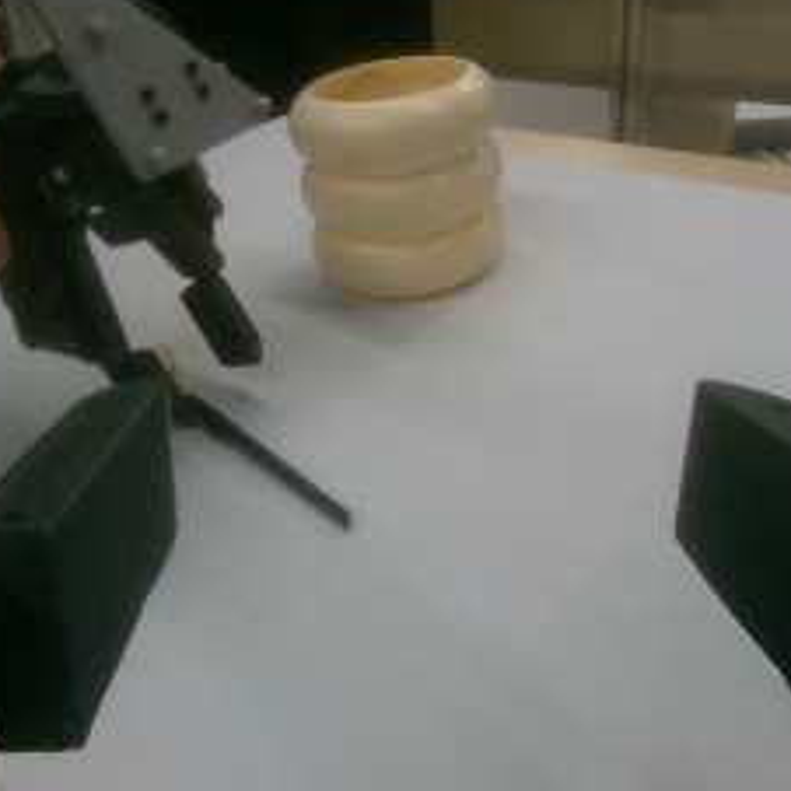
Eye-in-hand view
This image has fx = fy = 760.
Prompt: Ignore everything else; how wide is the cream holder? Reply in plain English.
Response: Width-wise, the cream holder comes in at 9.5 cm.

